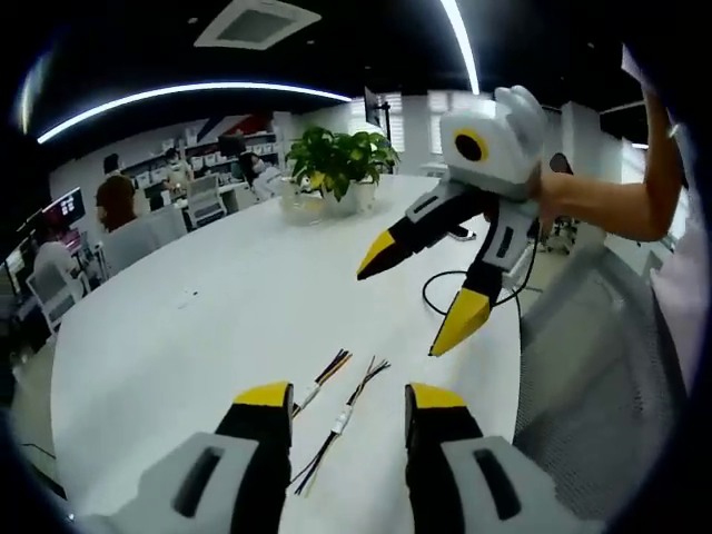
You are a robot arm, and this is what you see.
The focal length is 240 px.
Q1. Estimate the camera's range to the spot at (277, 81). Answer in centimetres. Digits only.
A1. 362

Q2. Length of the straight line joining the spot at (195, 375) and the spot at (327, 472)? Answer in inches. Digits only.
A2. 9

